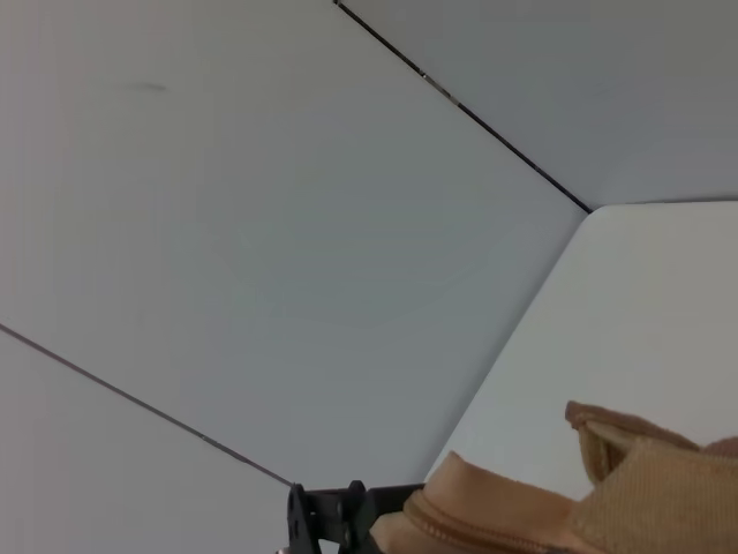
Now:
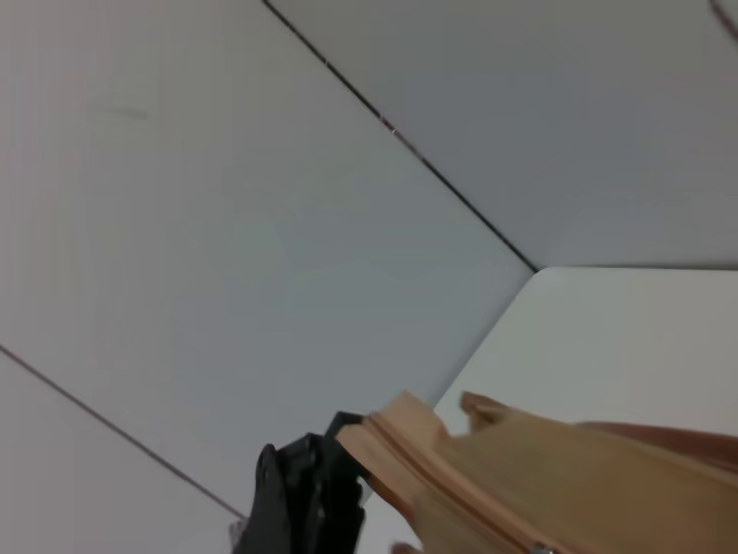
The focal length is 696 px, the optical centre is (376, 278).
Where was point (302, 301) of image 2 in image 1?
[342, 268]
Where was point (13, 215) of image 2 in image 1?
[32, 205]
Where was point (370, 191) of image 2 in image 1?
[404, 143]
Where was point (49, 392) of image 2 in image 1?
[92, 385]
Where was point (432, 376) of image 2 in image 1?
[484, 334]
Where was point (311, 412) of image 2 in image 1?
[362, 382]
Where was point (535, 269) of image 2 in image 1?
[588, 210]
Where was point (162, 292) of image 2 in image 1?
[196, 272]
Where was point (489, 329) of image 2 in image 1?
[541, 279]
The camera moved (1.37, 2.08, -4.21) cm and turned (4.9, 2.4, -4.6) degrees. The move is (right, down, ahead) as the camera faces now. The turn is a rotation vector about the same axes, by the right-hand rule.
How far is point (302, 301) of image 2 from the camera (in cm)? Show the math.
In image 1: (342, 268)
Lens distortion: small
Without the rotation = (342, 268) rotated by (-4.9, -2.4, 4.6) degrees = (311, 324)
Disparity in y = 324 - 301 = 23 px
Pixels from centre = 324 - 278 = 46 px
Depth = (focal length * move down - pixels from centre * move ahead) / disparity = (696 * 2.08 - 46 * (-4.21)) / 23 = (1447.68 - (-193.66)) / 23 = 1641.34 / 23 = 71.4 cm
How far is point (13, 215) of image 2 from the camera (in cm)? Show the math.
In image 1: (32, 205)
Lens distortion: small
Without the rotation = (32, 205) rotated by (-4.9, -2.4, 4.6) degrees = (2, 235)
Disparity in y = 235 - 215 = 20 px
Pixels from centre = 235 - 278 = -43 px
Depth = (focal length * move down - pixels from centre * move ahead) / disparity = (696 * 2.08 - (-43) * (-4.21)) / 20 = (1447.68 - 181.03) / 20 = 1266.65 / 20 = 63.3 cm
